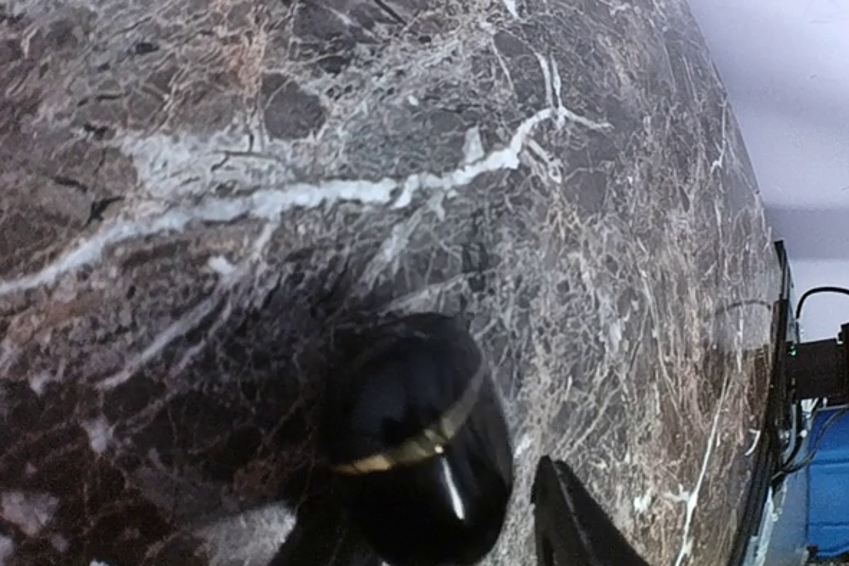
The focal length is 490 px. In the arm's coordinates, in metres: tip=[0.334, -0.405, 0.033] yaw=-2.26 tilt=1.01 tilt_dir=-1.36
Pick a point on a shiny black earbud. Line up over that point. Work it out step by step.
Shiny black earbud: at (417, 438)
Spot straight below the gripper: (460, 486)
Offset right in the image ≈ -0.019 m
Offset up in the image ≈ 0.013 m
Image right, in the arm's axes = (cos(yaw), sin(yaw)) = (cos(-2.26), sin(-2.26)) = (-0.636, -0.772)
Image up, in the arm's axes = (-sin(yaw), cos(yaw)) = (0.772, -0.636)
Move = offset right · image right + offset up · image up = -0.019 · (-0.636, -0.772) + 0.013 · (0.772, -0.636) = (0.022, 0.006) m
New position = tip + move = (0.334, -0.405) + (0.022, 0.006) = (0.356, -0.399) m
Distance to move = √(0.022² + 0.006²) = 0.023 m
Lined up already (within 0.02 m)? 0.023 ≥ 0.02, so no
